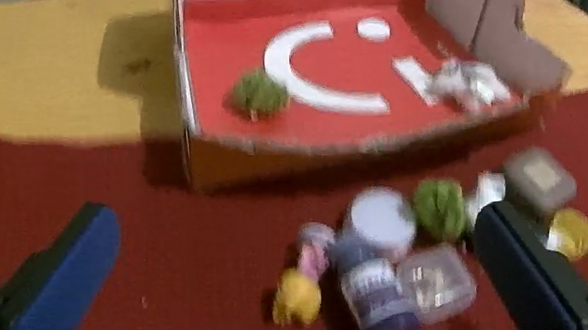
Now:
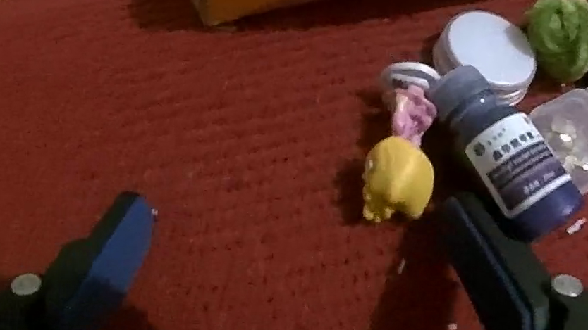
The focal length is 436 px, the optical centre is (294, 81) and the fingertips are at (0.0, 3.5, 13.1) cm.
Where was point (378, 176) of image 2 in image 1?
[282, 297]
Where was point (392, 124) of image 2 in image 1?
[298, 266]
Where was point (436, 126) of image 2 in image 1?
[329, 268]
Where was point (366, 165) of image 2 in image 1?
[278, 290]
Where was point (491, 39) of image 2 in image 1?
[384, 211]
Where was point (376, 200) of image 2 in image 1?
[280, 311]
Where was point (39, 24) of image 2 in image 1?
[74, 170]
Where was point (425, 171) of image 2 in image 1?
[314, 296]
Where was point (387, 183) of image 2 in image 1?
[286, 302]
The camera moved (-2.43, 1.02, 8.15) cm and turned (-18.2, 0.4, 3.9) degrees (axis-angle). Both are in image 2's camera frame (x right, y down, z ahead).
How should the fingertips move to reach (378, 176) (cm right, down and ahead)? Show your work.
In image 1: (282, 297)
Lens distortion: large, but it has little effect on this depth
Without the rotation = (282, 297) rotated by (18.2, -0.4, -3.9) degrees = (289, 144)
Parallax in x = 289 - 378 = -89 px
Pixels from centre = 289 - 294 = -5 px
Depth = (focal length * move right - pixels from centre * move ahead) / parallax = (436 * (-2.43) - (-5) * 8.15) / (-89) = (-1059.48 - (-40.75)) / (-89) = -1018.73 / (-89) = 11.4 cm
Right of the camera = (x - centre x) * depth / focal length = (378 - 294) * 11.4 / 436 = 2.2 cm
Down from the camera = (y - centre y) * depth / focal length = (176 - 81) * 11.4 / 436 = 2.5 cm
Offset = (right, down, depth) - fingertips = (2.2, 2.5, 11.4) - (0.0, 3.5, 13.1) = (2.2, -1.0, -1.7) cm
Between the fingers? maybe
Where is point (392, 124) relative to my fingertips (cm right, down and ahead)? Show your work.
In image 1: (298, 266)
Lens distortion: large, but it has little effect on this depth
Without the rotation = (298, 266) rotated by (18.2, -0.4, -3.9) degrees = (302, 117)
Parallax in x = 302 - 392 = -90 px
Pixels from centre = 302 - 294 = 8 px
Depth = (focal length * move right - pixels from centre * move ahead) / parallax = (436 * (-2.43) - 8 * 8.15) / (-90) = (-1059.48 - 65.2) / (-90) = -1124.68 / (-90) = 12.5 cm
Right of the camera = (x - centre x) * depth / focal length = (392 - 294) * 12.5 / 436 = 2.8 cm
Down from the camera = (y - centre y) * depth / focal length = (124 - 81) * 12.5 / 436 = 1.2 cm
Offset = (right, down, depth) - fingertips = (2.8, 1.2, 12.5) - (0.0, 3.5, 13.1) = (2.8, -2.3, -0.6) cm
Between the fingers? no
